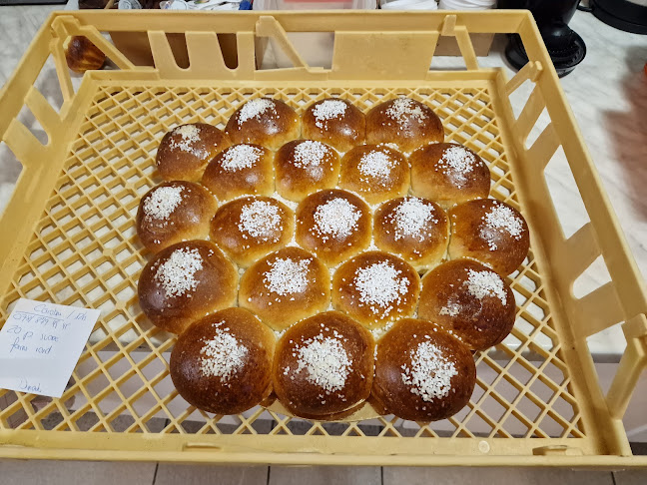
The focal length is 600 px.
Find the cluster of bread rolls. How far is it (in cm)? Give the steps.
Position in the image: (325, 259)
Opposite edges: (140, 239), (508, 286)
Size in the image = √((508 - 140)² + (286 - 239)²) = 371 px
Actual size ≈ 37.1 cm
Depth = focal length · actual size / size in the image = 600 · 37.1 / 371 = 60.0 cm
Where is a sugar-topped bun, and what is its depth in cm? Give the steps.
Position in the image: (224, 362)
Opposite edges: (186, 399), (263, 324)
Size in the image = √((263 - 186)² + (399 - 324)²) = 107 px
Actual size ≈ 9.7 cm
Depth = focal length · actual size / size in the image = 600 · 9.7 / 107 = 54.4 cm
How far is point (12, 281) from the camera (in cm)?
61.5
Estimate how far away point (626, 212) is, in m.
0.709
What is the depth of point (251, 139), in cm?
68.5
